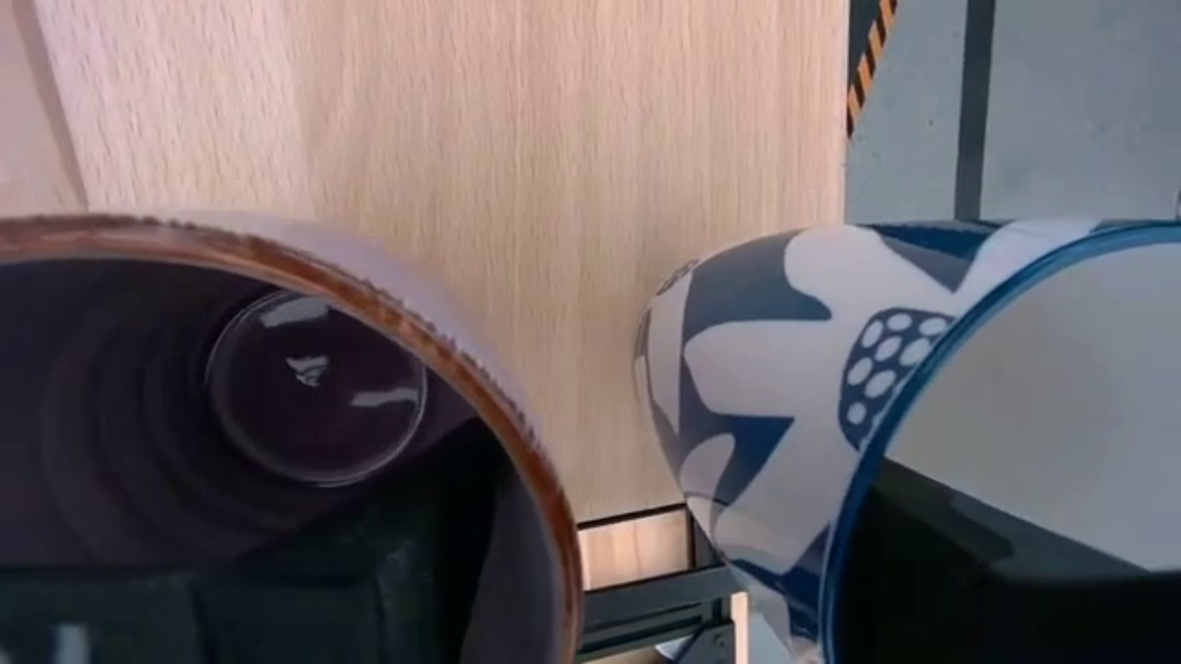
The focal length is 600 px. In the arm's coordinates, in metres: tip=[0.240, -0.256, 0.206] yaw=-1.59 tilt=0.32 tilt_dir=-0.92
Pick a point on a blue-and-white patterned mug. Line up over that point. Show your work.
Blue-and-white patterned mug: at (812, 397)
Spot straight below the gripper: (568, 366)
Gap right in the picture ≈ 0.013 m
Gap up in the picture ≈ 0.014 m, ignoring height (the point only appears below the landing spot because of the viewpoint)
Picture right, in the arm's axes = (cos(yaw), sin(yaw)) = (cos(-1.59), sin(-1.59)) = (-0.019, -1.000)
Picture up, in the arm's axes = (-sin(yaw), cos(yaw)) = (1.000, -0.019)
Move = gap right × picture right + gap up × picture up = 0.013 × (-0.019, -1.000) + 0.014 × (1.000, -0.019) = (0.014, -0.013) m
New position = tip + move = (0.240, -0.256) + (0.014, -0.013) = (0.254, -0.269) m
Distance to move = √(0.014² + (-0.013)²) = 0.019 m
Already lined up (within 0.02 m)? 0.019 < 0.02, so yes
